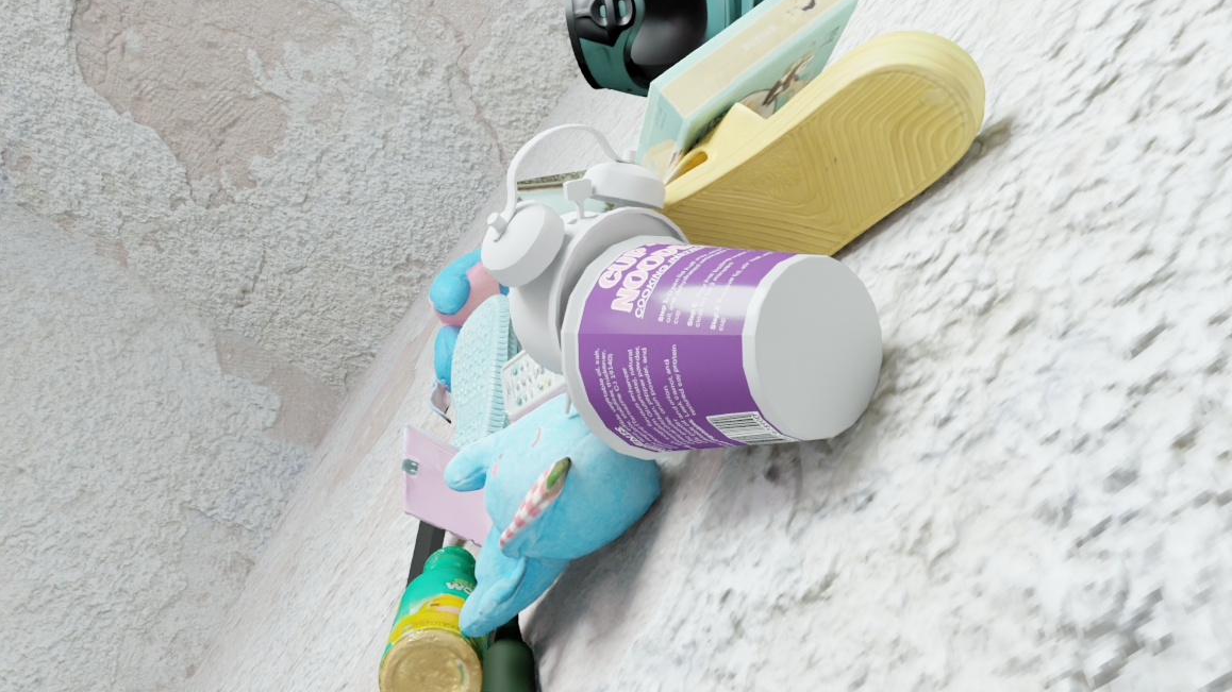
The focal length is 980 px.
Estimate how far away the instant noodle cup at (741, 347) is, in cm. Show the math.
Edge pixels: (562, 347), (881, 347)
Actual span: about 15.8 cm
Span in pixels = 881 - 562 = 319 px
Distance from the camera = focal length * actual span / span in pixels = 980 * 15.8 / 319 = 48.5 cm
